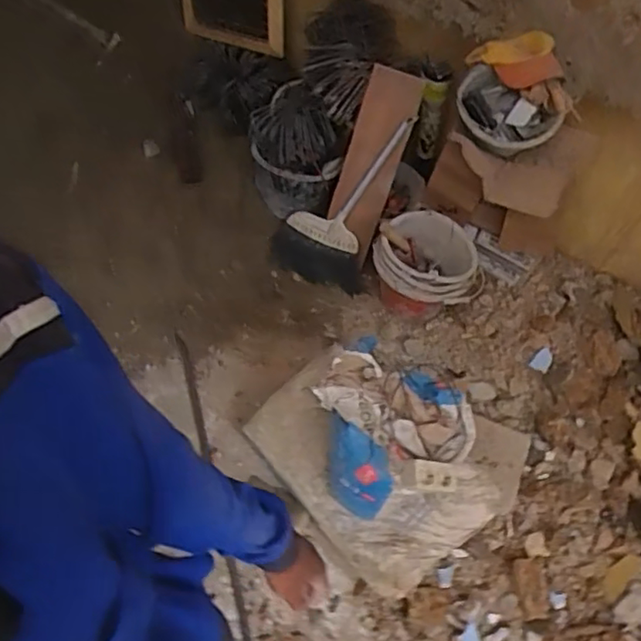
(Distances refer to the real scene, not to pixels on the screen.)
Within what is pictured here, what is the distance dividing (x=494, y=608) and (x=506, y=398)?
57.9 centimetres

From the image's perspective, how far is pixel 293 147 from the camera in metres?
1.99

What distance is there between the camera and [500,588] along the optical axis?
1474 millimetres

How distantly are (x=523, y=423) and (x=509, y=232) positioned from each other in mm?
633

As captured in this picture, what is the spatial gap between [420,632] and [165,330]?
3.539 ft

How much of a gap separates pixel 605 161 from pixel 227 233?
1.18 m

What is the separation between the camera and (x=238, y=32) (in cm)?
228.4

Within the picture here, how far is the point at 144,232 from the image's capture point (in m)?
2.05

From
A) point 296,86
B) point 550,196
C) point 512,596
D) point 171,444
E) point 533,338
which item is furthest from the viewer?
point 296,86

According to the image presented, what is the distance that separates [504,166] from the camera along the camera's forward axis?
1713 millimetres

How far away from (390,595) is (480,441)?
1.500 ft

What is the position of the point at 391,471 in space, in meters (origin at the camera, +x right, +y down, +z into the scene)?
(0.143, 0.302, 1.231)

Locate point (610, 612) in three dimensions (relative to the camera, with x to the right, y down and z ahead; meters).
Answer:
(0.667, 0.670, 1.415)

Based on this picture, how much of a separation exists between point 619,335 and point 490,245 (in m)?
0.48

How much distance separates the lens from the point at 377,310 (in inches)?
77.95

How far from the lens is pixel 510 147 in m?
1.64

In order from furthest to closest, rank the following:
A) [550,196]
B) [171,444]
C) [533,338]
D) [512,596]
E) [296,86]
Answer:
1. [296,86]
2. [533,338]
3. [550,196]
4. [512,596]
5. [171,444]

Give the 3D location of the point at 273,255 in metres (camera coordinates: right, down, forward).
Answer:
(-0.161, -0.221, 2.085)

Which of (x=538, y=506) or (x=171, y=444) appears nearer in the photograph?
(x=171, y=444)

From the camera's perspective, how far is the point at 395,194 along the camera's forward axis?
1999 millimetres

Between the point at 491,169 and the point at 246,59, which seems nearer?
the point at 491,169

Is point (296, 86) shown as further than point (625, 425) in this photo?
Yes

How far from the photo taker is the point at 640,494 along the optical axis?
1555 millimetres
